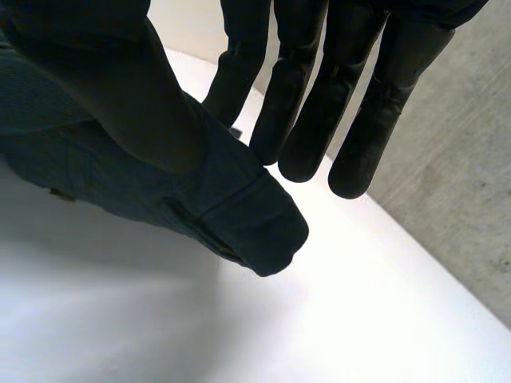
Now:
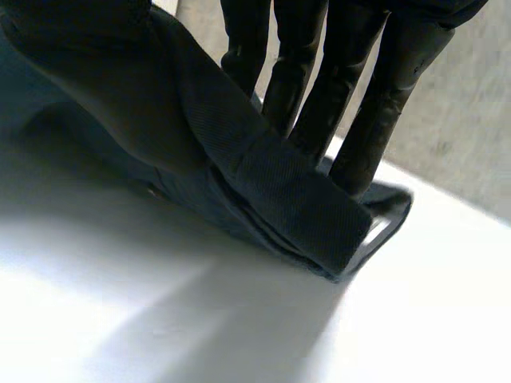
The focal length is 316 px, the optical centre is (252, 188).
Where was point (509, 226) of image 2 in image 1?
out of view
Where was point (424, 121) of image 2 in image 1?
[490, 229]
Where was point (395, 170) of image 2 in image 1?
[440, 271]
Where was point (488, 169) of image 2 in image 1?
out of view
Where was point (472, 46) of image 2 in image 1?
out of view
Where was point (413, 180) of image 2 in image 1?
[458, 292]
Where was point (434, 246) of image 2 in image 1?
out of view
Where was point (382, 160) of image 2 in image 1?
[428, 254]
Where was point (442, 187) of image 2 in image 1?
[491, 308]
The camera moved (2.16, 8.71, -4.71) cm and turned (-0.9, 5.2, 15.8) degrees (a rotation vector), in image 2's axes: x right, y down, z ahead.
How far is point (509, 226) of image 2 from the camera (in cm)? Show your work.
Match in image 1: out of view, so can't triangulate
Estimated depth ~ 56.1 cm
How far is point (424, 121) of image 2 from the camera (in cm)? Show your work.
Match in image 1: (490, 229)
Lens distortion: small
Without the rotation = (490, 229) rotated by (0.9, -5.2, -15.8) degrees = (449, 163)
Shift in y = 163 - 121 = 42 px
Pixels from centre = 163 - 188 = -25 px
Depth = (focal length * move down - pixels from centre * move ahead) / shift = (316 * 8.71 - (-25) * (-4.71)) / 42 = (2752.36 - 117.75) / 42 = 2634.61 / 42 = 62.7 cm
